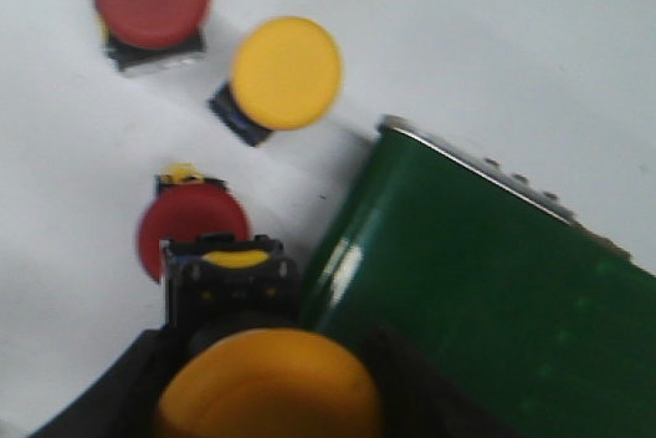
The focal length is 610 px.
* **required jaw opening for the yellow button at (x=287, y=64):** 3.7 centimeters
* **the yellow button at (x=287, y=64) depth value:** 20.5 centimeters
